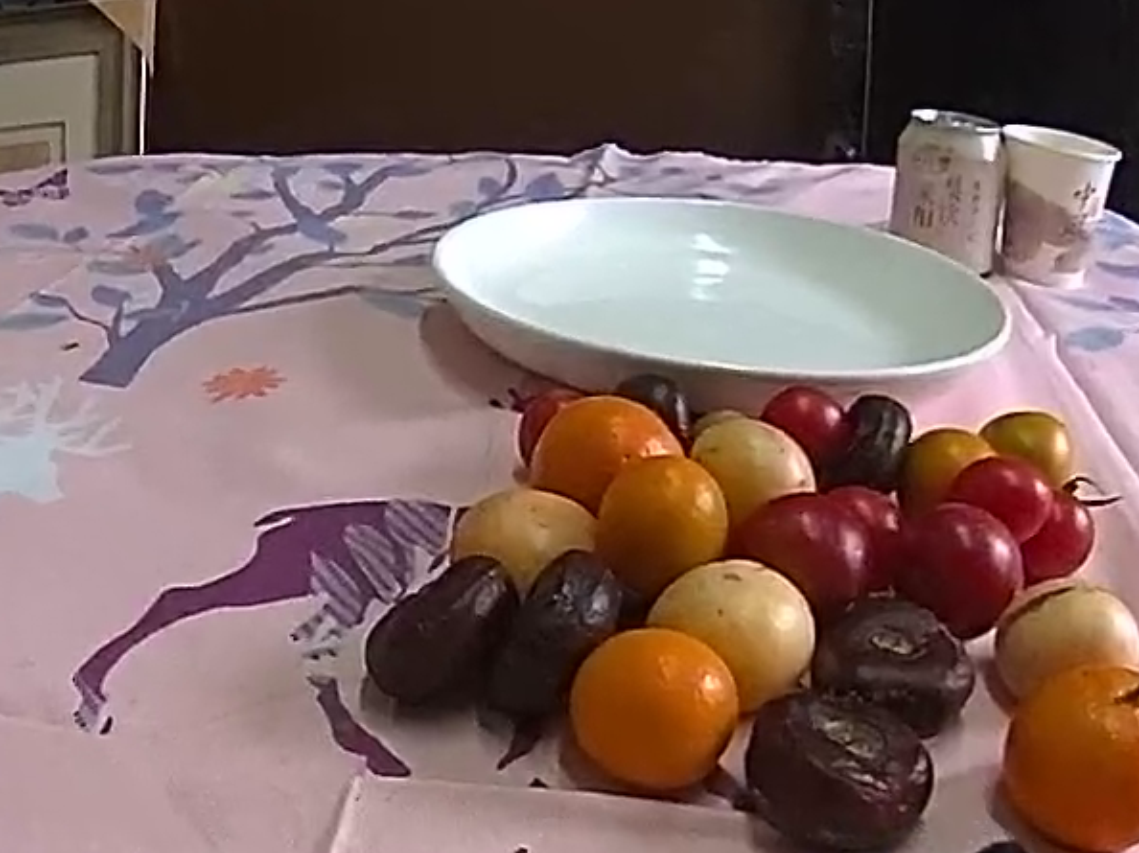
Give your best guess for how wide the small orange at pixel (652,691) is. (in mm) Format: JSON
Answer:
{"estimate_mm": 38}
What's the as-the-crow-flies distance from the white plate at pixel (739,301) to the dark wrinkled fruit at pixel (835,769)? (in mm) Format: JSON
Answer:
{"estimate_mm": 359}
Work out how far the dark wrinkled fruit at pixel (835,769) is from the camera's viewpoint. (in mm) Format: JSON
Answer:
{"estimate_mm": 240}
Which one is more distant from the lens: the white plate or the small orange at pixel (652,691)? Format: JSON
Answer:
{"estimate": "white plate"}
